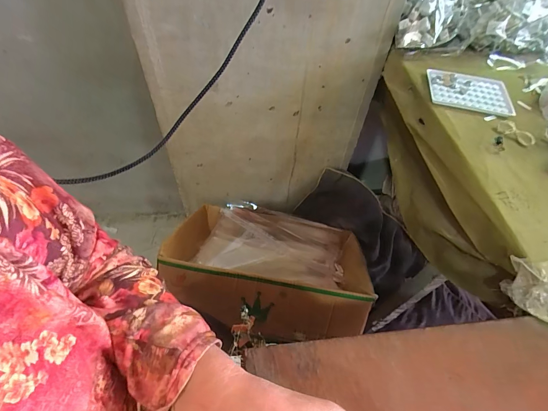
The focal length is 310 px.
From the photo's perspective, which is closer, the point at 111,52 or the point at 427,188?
the point at 427,188

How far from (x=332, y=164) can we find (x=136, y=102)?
520 millimetres

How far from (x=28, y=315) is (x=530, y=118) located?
2.235ft

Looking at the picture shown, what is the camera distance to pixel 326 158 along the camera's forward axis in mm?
810

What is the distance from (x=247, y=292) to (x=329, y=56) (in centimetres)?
49.0

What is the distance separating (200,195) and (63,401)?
63.9 centimetres

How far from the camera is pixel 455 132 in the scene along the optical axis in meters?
0.479

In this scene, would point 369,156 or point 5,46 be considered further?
point 369,156

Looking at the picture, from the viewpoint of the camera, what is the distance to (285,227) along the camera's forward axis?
863mm

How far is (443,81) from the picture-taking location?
0.551 metres

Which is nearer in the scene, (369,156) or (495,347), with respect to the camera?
(495,347)

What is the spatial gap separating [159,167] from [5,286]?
93.6cm

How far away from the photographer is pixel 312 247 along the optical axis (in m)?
0.860

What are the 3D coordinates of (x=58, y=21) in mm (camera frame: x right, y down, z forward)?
(-426, -364, 620)

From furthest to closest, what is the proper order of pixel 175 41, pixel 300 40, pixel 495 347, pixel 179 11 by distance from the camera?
pixel 300 40
pixel 175 41
pixel 179 11
pixel 495 347

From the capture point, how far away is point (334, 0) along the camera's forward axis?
0.568 m

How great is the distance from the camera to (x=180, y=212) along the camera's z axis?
122.0 centimetres

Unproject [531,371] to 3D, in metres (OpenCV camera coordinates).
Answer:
(0.262, 0.169, 0.308)

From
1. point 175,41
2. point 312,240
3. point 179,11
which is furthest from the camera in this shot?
point 312,240

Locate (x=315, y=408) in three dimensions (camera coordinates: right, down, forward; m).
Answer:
(0.028, 0.138, 0.208)

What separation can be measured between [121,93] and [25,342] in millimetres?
689

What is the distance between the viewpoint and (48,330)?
0.667ft

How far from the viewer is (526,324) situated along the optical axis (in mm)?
335
